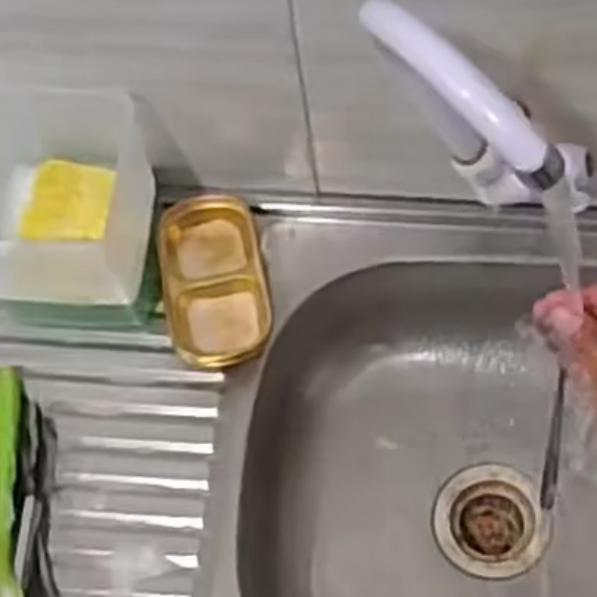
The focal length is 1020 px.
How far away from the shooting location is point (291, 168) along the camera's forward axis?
0.907 metres

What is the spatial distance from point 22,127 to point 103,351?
19.1cm

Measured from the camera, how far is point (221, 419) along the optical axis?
844 millimetres

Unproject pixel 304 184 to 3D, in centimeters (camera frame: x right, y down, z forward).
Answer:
(0.7, -9.6, 91.1)

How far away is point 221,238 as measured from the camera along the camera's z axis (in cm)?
90.2

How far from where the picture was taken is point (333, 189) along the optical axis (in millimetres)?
910

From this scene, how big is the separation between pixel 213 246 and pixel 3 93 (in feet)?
0.653

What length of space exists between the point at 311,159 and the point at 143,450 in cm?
28.2

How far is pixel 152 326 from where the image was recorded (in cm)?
90.3

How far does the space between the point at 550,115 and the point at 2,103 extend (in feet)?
1.404

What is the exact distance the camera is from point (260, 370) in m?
0.863

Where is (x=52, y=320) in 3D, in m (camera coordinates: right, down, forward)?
(-0.214, 0.022, 0.919)

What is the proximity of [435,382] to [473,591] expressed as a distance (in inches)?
7.66

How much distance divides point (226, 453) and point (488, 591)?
0.879 ft

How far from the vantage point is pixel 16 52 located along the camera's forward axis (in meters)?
0.844

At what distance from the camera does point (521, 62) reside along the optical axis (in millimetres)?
731

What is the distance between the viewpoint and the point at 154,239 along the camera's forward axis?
88.0cm

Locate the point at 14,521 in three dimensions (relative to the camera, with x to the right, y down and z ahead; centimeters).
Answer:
(-21.7, 17.1, 78.5)

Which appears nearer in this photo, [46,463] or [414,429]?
[46,463]
